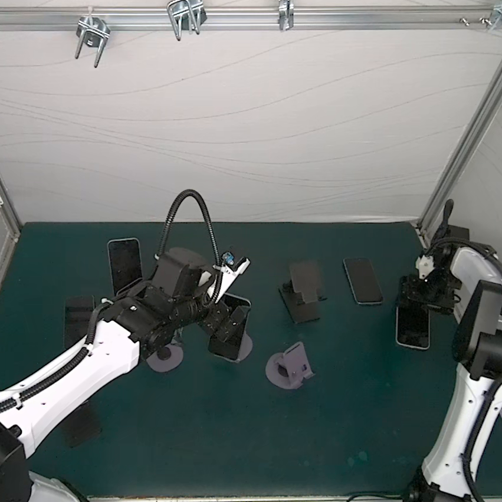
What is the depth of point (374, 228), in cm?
124.6
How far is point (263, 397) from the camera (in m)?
0.935
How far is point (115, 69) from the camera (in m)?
0.910
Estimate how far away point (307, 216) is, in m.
1.224
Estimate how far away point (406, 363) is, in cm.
100.6
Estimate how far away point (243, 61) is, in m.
0.913
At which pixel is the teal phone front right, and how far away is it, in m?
(363, 278), 1.119 m
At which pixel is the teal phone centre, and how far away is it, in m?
(221, 341), 0.732 m
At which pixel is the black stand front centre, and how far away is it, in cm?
(85, 423), 87.3 cm
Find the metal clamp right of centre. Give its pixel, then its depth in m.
(285, 18), 0.797 m
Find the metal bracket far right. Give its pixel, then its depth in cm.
(500, 10), 78.4 cm
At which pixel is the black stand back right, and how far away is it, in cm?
(301, 298), 99.5 cm
